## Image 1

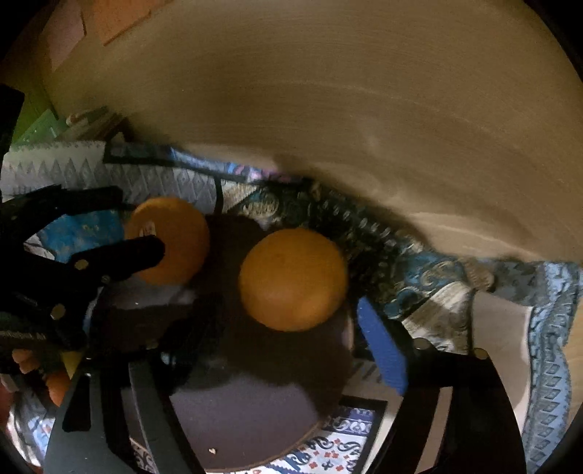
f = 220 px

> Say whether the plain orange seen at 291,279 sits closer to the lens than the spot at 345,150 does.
yes
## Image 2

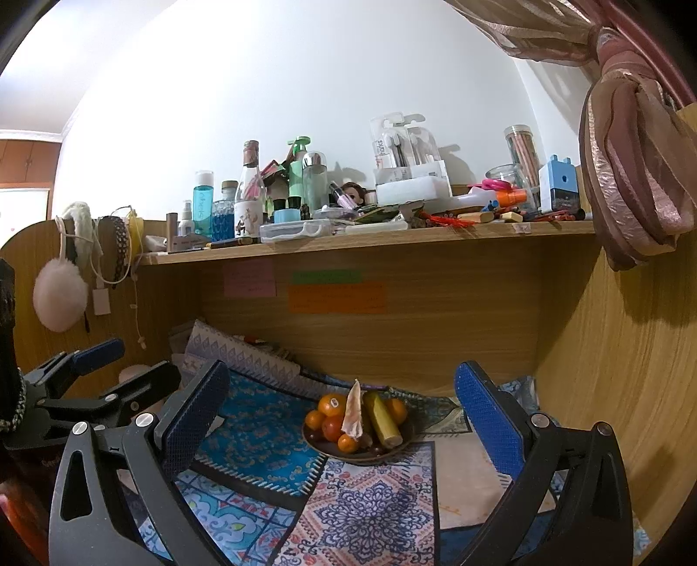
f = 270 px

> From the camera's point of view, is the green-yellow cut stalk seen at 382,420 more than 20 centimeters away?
yes
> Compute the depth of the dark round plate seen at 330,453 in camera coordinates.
about 35.8 centimeters
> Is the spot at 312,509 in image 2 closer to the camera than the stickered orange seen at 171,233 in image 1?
no
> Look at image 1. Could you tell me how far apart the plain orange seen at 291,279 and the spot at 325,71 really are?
about 11.5 centimeters
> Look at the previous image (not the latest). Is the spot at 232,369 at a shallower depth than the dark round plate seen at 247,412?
no
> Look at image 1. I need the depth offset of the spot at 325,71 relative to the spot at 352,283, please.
about -6.5 centimeters
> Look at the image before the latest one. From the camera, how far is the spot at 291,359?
about 12.2 centimeters
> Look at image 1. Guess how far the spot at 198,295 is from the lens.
about 15.8 centimeters
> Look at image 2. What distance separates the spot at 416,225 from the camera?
about 27.7 centimeters
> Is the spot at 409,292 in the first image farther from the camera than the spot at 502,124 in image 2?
no
